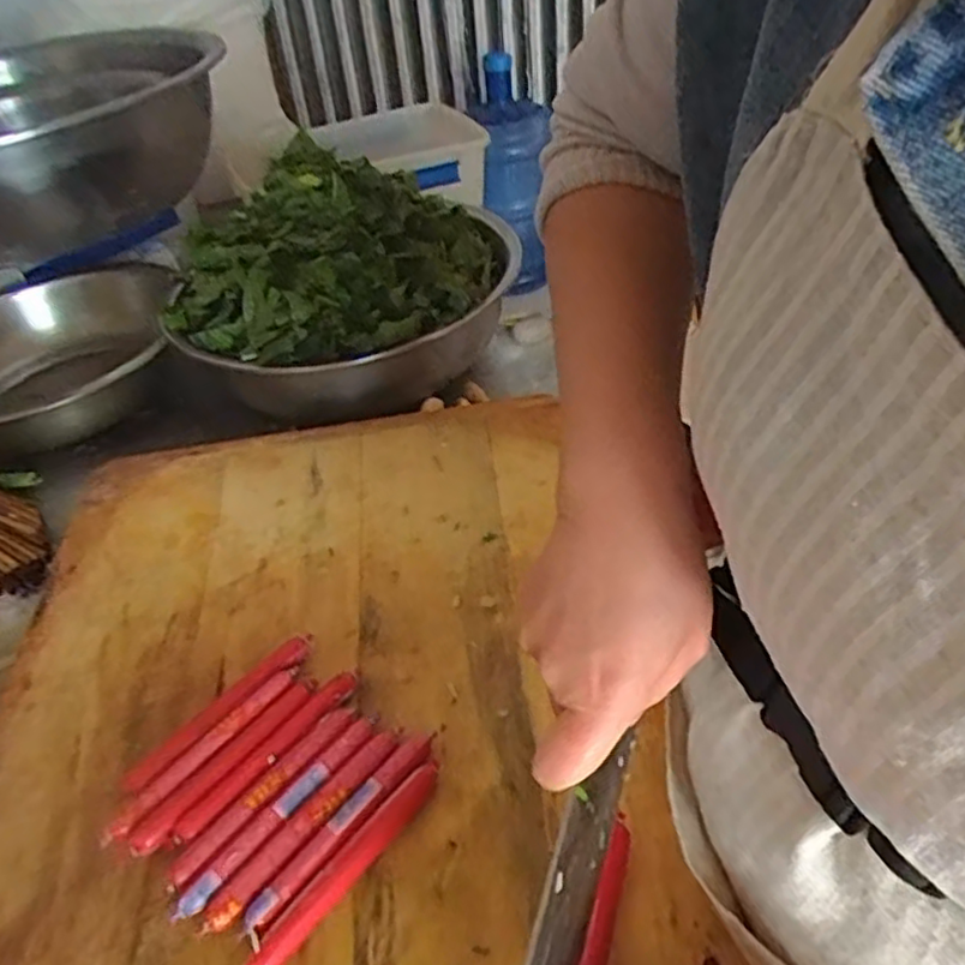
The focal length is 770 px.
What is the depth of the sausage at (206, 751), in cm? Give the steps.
Edges: (101, 843), (297, 666)
True span ≈ 16.3 cm
Apparent span = sqrt((297 - 101)^2 + (843 - 666)^2) = 264 px
Distance = focal length * true span / apparent span = 770 * 16.3 / 264 = 47.5 cm
